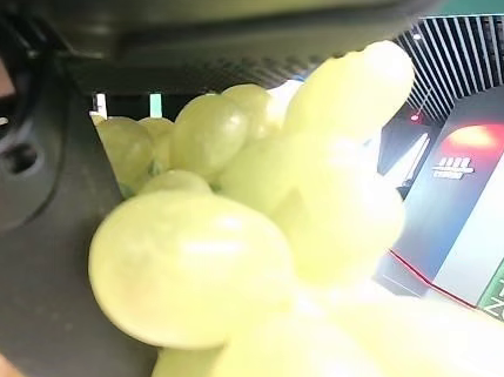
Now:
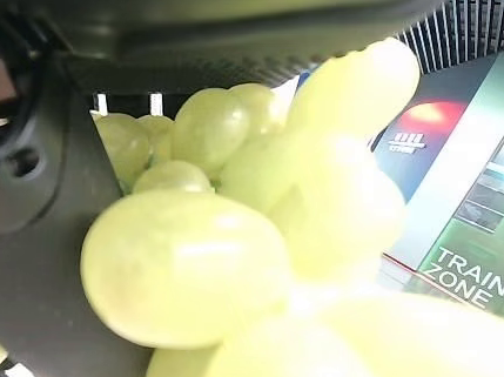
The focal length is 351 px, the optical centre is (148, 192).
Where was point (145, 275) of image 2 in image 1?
moved
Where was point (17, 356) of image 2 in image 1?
on the gripper
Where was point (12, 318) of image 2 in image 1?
on the gripper
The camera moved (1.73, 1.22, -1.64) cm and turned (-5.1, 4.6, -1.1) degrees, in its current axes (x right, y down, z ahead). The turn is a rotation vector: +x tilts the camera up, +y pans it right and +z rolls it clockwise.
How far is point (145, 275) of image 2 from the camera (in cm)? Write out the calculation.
In image 1: it moved, so can't triangulate
Depth: about 5.5 cm
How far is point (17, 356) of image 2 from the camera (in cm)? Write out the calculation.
In image 1: it moves with the camera, so can't triangulate
Depth: about 7.8 cm
